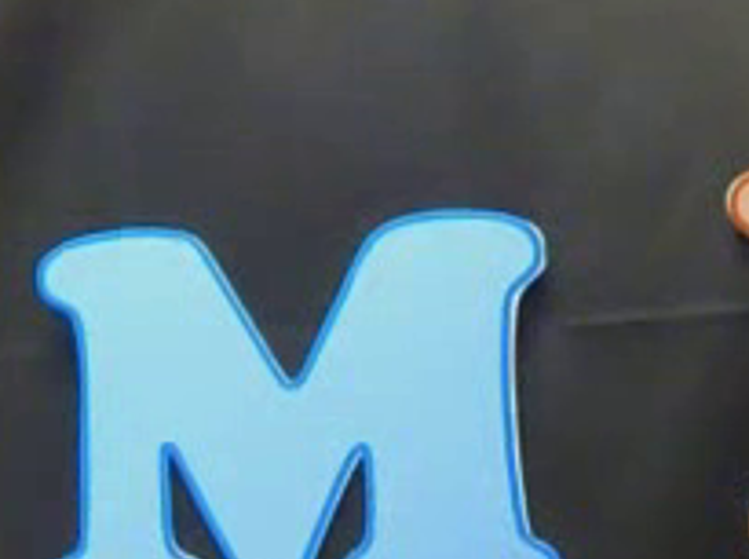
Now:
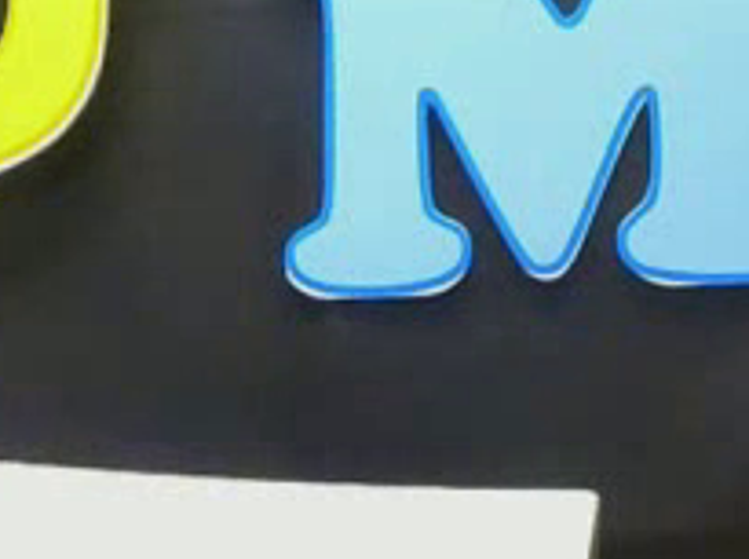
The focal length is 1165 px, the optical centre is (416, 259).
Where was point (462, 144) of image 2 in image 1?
[199, 492]
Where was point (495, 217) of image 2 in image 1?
[227, 557]
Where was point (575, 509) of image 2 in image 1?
out of view
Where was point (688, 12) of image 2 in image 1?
[402, 377]
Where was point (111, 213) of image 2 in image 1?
out of view
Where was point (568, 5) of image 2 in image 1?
[292, 370]
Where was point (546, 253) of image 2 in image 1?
out of view
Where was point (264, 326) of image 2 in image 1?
out of view
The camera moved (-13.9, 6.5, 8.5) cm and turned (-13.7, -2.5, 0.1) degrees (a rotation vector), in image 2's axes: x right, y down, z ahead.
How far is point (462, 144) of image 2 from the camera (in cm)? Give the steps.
Match in image 1: (199, 492)
Lens distortion: too large to triangulate
Depth by eye ~ 69.4 cm
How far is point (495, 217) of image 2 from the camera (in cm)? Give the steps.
Match in image 1: (227, 557)
Lens distortion: too large to triangulate
Depth by eye ~ 69.8 cm
